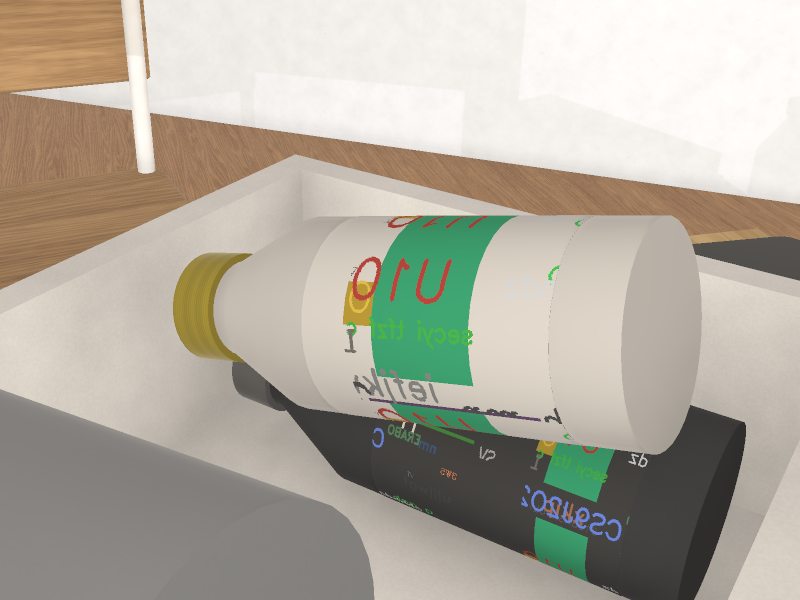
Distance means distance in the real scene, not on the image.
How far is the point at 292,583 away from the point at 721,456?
0.427ft

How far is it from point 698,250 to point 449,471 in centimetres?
23.5

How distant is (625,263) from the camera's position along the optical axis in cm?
19.2

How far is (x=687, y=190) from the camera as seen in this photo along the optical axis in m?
2.905

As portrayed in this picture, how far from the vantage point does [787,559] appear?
0.578 feet

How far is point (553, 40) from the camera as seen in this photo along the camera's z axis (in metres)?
2.857

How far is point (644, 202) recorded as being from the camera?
9.233ft

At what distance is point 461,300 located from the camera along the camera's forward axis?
0.682 ft

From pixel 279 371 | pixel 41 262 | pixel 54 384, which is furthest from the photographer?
pixel 41 262

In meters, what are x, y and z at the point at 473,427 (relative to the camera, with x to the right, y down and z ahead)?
(0.016, 0.028, 0.223)

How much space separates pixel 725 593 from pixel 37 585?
200 millimetres

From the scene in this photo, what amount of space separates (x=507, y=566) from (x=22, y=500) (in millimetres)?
166

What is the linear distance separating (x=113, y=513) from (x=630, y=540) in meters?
0.144

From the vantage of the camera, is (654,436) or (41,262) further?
(41,262)

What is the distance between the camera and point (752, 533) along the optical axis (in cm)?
29.0

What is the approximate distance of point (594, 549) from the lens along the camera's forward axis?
0.245m

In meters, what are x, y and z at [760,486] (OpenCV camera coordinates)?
(0.106, 0.055, 0.294)

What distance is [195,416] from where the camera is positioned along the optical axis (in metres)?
0.326

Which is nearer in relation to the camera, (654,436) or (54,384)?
(654,436)

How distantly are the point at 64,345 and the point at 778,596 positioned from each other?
0.613 feet

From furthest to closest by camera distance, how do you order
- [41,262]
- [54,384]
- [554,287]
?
[41,262] → [54,384] → [554,287]

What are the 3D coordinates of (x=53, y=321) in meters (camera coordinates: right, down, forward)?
(-0.091, 0.006, 0.262)
